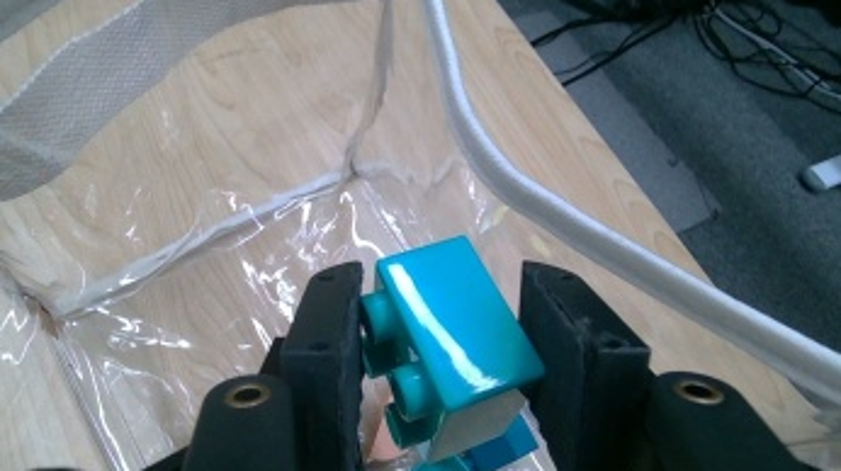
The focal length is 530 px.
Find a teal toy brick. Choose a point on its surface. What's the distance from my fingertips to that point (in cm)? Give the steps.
Where the fingertips would meet: at (439, 298), depth ~ 11.2 cm
Teal toy brick: at (446, 345), depth ~ 9.0 cm
Forward = object depth - fingertip depth = 9.0 - 11.2 = -2.2 cm
Right of the fingertips ~ -0.1 cm
Down from the fingertips ~ 0.7 cm
Total distance = sqrt(forward**2 + right**2 + down**2) = sqrt((-2.2)**2 + (-0.1)**2 + 0.7**2) = 2.3 cm
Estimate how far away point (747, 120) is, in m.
1.370
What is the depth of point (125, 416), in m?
0.266
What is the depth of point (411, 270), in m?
0.099
